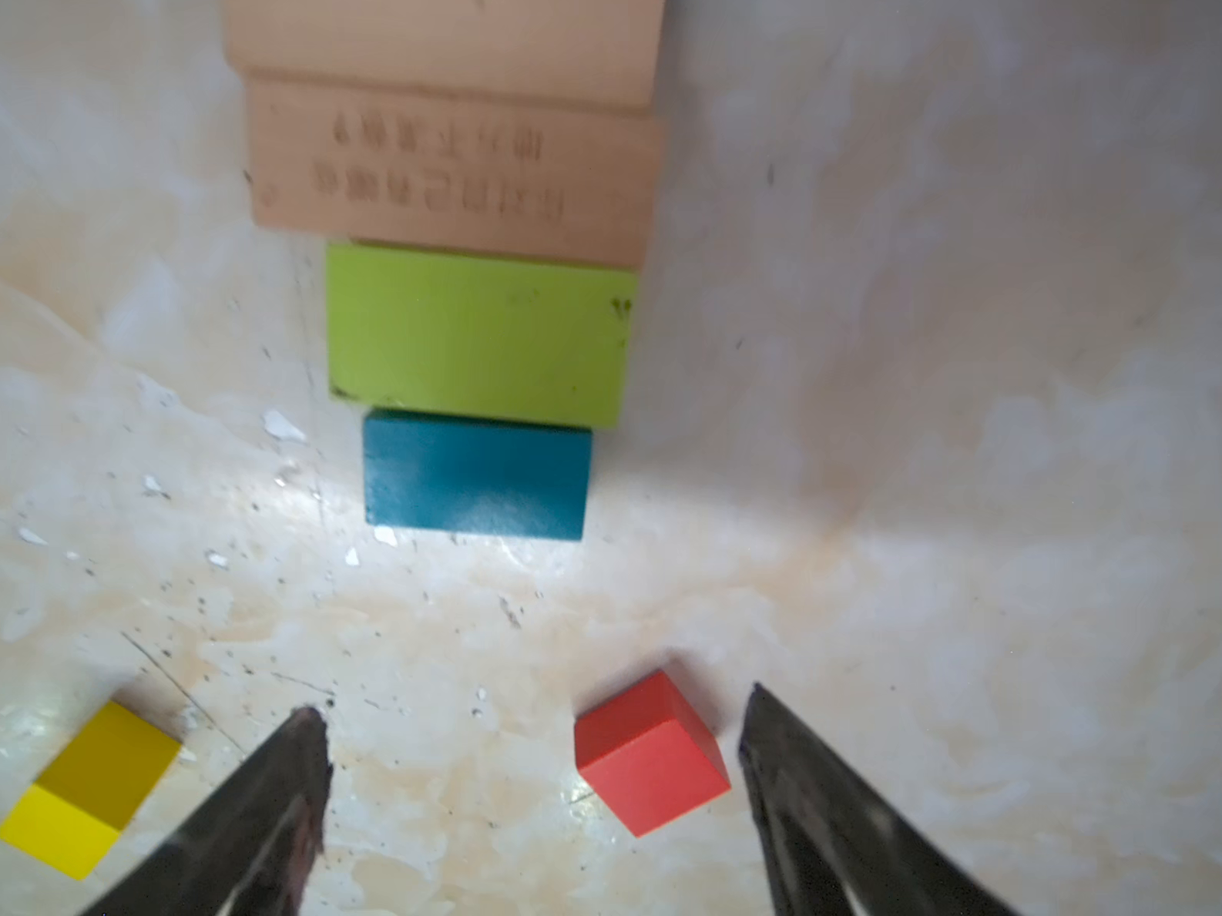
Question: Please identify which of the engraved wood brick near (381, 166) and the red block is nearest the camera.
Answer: the engraved wood brick

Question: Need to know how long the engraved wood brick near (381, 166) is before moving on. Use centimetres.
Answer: about 7.5 cm

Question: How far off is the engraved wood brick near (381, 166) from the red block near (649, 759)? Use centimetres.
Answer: about 14.4 cm

